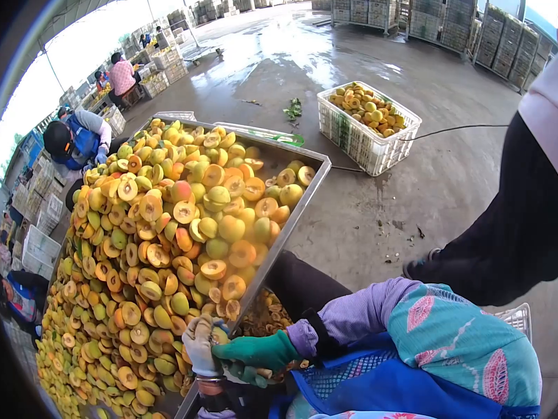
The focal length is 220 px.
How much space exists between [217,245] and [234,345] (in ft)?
0.849

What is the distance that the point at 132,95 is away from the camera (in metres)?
2.309

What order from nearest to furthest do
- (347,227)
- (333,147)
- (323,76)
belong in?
1. (347,227)
2. (333,147)
3. (323,76)

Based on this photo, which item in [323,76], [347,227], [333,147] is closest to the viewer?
[347,227]

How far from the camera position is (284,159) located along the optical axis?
65.5 centimetres

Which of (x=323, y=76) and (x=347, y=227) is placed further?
(x=323, y=76)

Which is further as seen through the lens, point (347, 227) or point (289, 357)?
point (347, 227)

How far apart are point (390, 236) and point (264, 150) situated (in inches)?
26.39

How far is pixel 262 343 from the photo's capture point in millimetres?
285

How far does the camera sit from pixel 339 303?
31.7 centimetres

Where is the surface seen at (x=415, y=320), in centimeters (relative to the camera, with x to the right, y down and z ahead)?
(16.0, 13.6, 19.4)

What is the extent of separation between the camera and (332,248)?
0.909 m

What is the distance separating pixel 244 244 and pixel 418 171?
1.056m

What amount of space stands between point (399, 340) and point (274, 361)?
0.191 metres

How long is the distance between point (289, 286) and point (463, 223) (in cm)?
102.5

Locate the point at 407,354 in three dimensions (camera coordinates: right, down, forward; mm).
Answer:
(140, 168, 169)

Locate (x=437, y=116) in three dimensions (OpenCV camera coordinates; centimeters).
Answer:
(124.6, -77.2, 125.8)

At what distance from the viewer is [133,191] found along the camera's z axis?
1.540ft

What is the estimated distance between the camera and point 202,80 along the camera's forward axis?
2.211 metres

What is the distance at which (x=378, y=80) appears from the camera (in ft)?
5.226

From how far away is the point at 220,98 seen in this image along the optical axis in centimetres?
184.6

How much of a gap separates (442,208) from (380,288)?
91.7 cm
